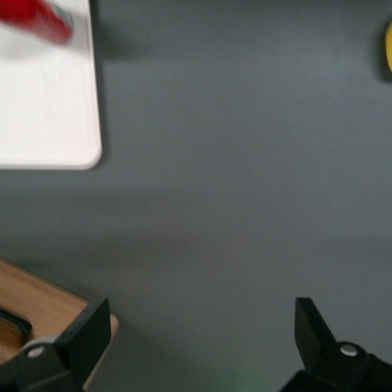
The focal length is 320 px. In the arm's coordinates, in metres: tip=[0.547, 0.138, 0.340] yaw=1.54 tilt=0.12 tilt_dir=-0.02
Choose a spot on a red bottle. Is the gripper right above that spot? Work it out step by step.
Red bottle: pixel (25, 19)
Going straight down, the gripper lands at: (213, 176)
Error right in the picture ~ -0.197 m
Error up in the picture ~ 0.197 m
Picture right, in the arm's axes = (cos(yaw), sin(yaw)) = (cos(1.54), sin(1.54)) = (0.031, 1.000)
Picture up, in the arm's axes = (-sin(yaw), cos(yaw)) = (-1.000, 0.031)
Move = error right * picture right + error up * picture up = -0.197 * (0.031, 1.000) + 0.197 * (-1.000, 0.031) = (-0.203, -0.191) m
Target = tip + move = (0.547, 0.138) + (-0.203, -0.191) = (0.344, -0.053) m
Length of the move = sqrt((-0.203)**2 + (-0.191)**2) = 0.279 m
Lined up (within 0.02 m)? 0.279 >= 0.02, so no
